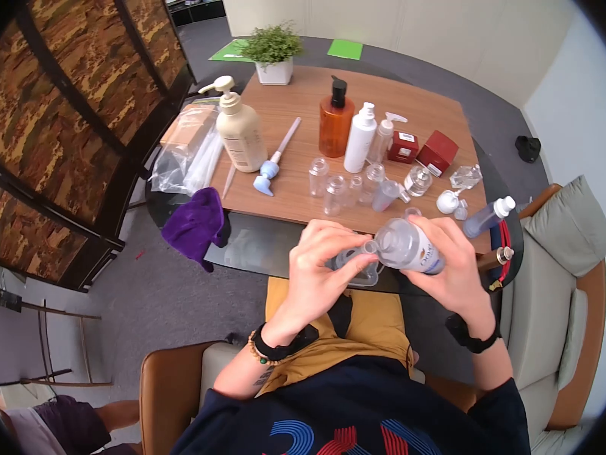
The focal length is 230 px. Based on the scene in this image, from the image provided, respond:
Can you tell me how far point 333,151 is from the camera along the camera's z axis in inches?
20.25

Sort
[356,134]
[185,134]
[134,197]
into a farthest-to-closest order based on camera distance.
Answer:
[134,197] → [185,134] → [356,134]

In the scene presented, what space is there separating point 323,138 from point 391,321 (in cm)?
51.3

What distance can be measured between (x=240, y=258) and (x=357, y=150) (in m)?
0.567

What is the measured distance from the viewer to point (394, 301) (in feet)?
2.097

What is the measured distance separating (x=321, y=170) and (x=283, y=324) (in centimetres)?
26.9

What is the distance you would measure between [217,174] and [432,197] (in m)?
0.514

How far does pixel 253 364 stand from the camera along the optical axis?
31.0 cm

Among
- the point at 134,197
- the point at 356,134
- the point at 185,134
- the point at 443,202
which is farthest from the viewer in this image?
the point at 134,197

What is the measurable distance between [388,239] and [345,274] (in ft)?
0.227

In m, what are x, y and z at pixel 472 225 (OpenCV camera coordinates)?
(0.395, -0.005, 0.436)

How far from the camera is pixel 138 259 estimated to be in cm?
107.4

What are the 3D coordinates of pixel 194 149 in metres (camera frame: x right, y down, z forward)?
(-0.273, -0.197, 0.513)

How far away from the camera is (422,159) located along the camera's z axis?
508 millimetres

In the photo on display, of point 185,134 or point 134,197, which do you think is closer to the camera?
point 185,134

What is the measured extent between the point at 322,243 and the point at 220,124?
27.5cm

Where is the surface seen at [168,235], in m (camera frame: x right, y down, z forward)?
(-0.313, 0.019, 0.477)

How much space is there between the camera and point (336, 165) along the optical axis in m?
0.521

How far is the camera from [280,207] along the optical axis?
48.1cm

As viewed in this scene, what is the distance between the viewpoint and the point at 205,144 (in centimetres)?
51.8

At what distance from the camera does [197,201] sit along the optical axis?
470mm

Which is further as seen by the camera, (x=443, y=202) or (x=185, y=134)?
(x=185, y=134)
